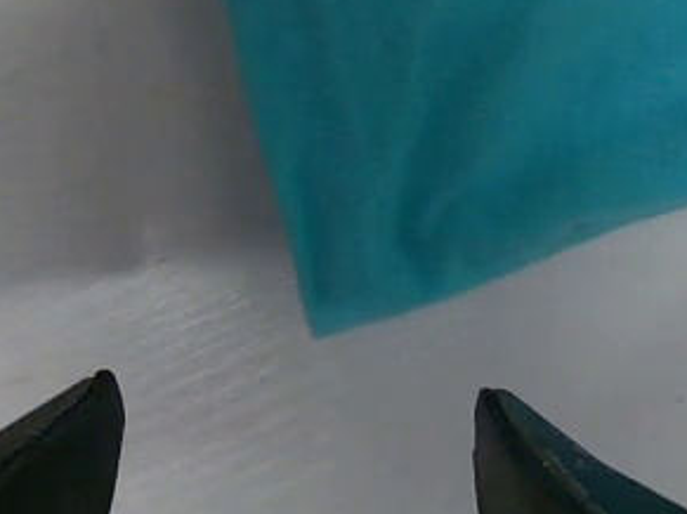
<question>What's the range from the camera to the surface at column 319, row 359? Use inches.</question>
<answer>Depth: 7.4 in.</answer>
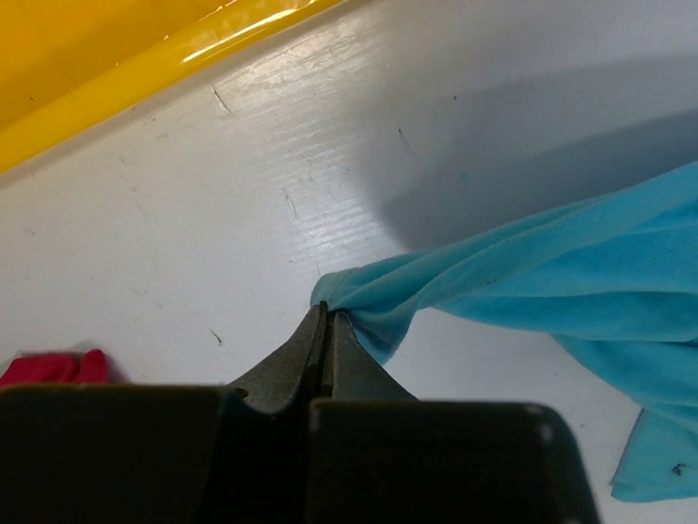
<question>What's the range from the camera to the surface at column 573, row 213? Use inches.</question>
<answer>Depth: 6.4 in.</answer>
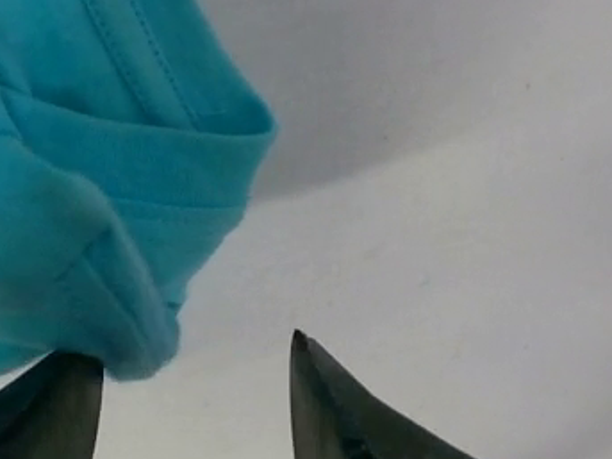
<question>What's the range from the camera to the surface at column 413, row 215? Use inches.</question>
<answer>Depth: 8.3 in.</answer>
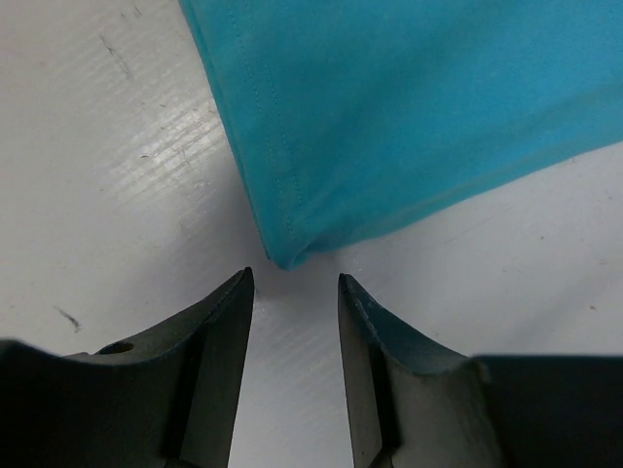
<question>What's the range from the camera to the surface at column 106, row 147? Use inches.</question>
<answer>Depth: 5.5 in.</answer>
